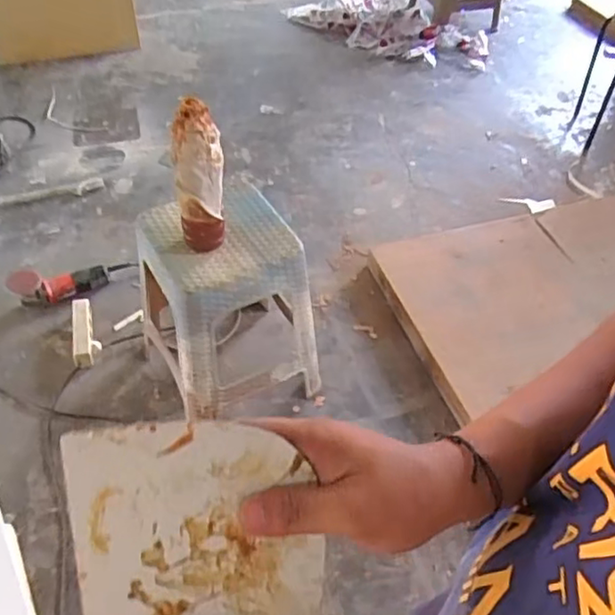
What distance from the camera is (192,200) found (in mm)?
1191

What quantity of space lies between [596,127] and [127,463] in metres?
2.647

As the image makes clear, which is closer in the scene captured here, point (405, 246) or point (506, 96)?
point (405, 246)

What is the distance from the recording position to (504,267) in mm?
1812

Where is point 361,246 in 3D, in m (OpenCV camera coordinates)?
(0.168, -0.190, 1.986)

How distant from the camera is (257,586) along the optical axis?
0.335 meters

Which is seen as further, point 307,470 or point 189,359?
point 189,359

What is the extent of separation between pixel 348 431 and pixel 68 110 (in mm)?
2475

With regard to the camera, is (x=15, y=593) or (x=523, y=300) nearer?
(x=15, y=593)

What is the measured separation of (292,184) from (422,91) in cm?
84.0

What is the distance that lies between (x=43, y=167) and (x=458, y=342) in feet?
4.980

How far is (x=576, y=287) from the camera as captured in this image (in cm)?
172.8

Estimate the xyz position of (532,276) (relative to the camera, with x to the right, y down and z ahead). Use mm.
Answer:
(624, -85, 1766)

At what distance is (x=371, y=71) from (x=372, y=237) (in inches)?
41.45

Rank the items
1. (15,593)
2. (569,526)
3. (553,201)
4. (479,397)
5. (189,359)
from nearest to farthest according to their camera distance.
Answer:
(569,526) → (15,593) → (189,359) → (479,397) → (553,201)

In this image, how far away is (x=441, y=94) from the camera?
2.618 metres

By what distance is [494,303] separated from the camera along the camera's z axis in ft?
5.538

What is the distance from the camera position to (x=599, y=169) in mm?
2404

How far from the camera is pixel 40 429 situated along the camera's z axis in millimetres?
1515

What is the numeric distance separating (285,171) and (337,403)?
0.957m

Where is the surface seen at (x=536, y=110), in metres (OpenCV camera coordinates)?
(0.956, -0.822, 2.648)

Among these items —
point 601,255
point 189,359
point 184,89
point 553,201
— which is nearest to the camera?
point 189,359

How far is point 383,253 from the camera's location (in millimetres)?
1882
